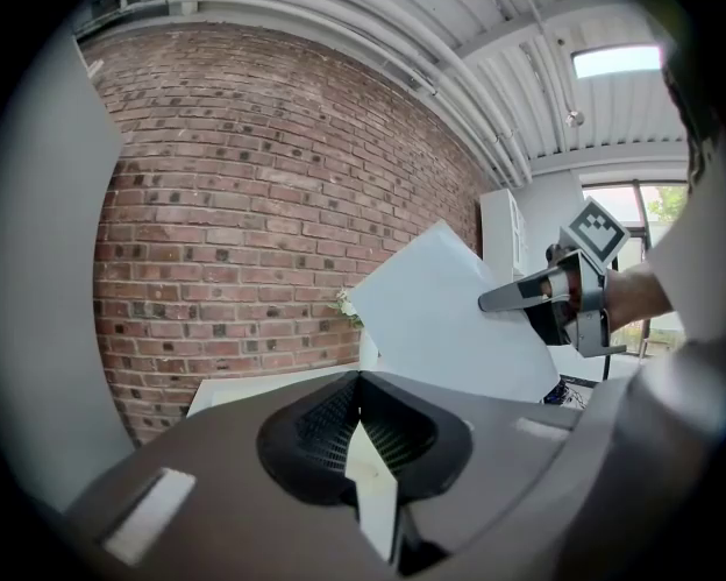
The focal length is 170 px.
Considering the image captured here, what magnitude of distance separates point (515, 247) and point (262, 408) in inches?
68.86

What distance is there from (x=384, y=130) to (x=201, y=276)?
1080 millimetres

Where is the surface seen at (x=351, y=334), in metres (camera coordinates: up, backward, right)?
(-0.185, -0.721, -0.046)

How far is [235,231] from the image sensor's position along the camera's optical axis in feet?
1.529

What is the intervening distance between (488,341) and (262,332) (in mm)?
603

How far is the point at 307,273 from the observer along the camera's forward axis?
1.988 ft

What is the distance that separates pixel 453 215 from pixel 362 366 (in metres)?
1.158

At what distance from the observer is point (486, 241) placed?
1.269 metres

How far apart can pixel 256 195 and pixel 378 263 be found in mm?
548

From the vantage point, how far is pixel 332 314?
2.188ft

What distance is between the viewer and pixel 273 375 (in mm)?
546

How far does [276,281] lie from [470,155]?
83.84 inches

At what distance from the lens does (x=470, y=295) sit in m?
0.209

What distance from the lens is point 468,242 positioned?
126.6 centimetres

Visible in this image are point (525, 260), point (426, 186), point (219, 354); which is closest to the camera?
point (219, 354)

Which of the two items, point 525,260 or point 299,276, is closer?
point 299,276

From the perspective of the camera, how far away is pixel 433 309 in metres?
0.217

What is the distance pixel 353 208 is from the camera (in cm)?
68.8

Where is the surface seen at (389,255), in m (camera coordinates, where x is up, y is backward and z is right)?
(0.164, -0.808, 0.122)

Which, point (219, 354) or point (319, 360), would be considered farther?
point (319, 360)

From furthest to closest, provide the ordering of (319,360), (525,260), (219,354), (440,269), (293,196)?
1. (525,260)
2. (319,360)
3. (293,196)
4. (219,354)
5. (440,269)

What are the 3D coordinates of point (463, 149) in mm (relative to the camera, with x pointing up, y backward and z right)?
(1370, -1293, 979)
